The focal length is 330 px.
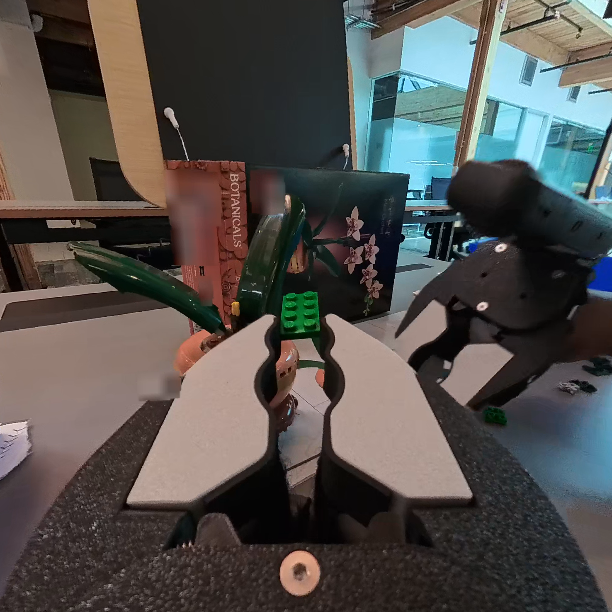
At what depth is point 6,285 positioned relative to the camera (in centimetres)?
165.3

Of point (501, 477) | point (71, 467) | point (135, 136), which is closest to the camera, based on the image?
point (501, 477)

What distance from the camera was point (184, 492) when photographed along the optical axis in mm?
61

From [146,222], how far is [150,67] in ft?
5.26

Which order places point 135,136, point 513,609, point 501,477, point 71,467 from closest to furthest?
1. point 513,609
2. point 501,477
3. point 71,467
4. point 135,136

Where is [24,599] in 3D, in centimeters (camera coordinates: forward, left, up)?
(4.5, 4.3, -4.5)

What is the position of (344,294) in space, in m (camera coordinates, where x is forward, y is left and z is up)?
(0.445, -0.050, 0.011)

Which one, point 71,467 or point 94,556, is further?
point 71,467

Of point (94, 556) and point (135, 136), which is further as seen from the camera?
point (135, 136)

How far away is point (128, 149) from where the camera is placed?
0.38 m

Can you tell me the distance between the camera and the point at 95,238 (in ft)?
5.46

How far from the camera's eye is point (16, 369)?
314mm

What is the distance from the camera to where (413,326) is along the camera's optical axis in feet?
0.83

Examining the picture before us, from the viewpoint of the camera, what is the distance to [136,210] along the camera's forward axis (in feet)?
5.35

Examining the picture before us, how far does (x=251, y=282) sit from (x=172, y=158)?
268mm

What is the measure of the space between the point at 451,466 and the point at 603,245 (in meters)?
0.20

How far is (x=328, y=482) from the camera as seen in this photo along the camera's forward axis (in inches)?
2.85

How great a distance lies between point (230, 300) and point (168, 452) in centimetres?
28.7

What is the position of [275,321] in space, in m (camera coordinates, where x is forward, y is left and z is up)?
(0.123, 0.011, -0.007)

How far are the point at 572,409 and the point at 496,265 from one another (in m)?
0.17

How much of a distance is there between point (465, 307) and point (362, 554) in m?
0.21

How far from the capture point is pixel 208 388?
3.47 inches
